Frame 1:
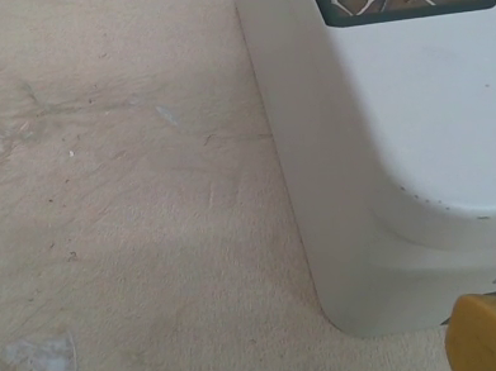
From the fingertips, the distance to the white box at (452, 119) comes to 6 cm.
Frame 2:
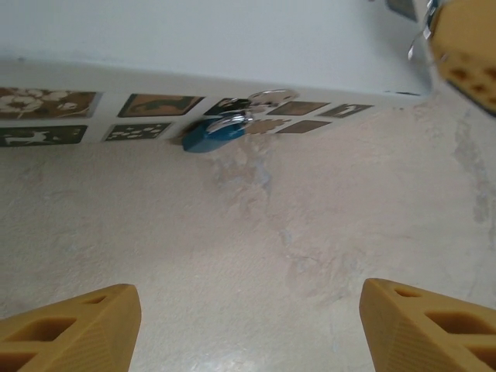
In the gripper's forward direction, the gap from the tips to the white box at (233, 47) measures 3 cm.
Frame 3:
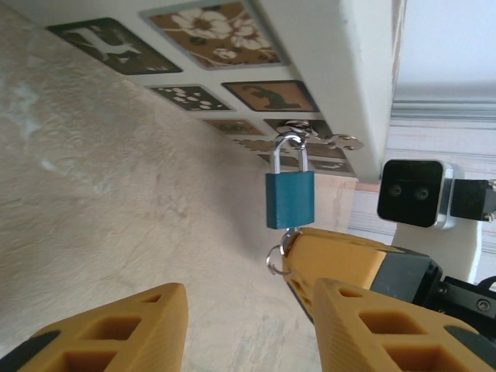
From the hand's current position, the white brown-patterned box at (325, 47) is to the right.
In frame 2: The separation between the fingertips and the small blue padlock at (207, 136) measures 8 cm.
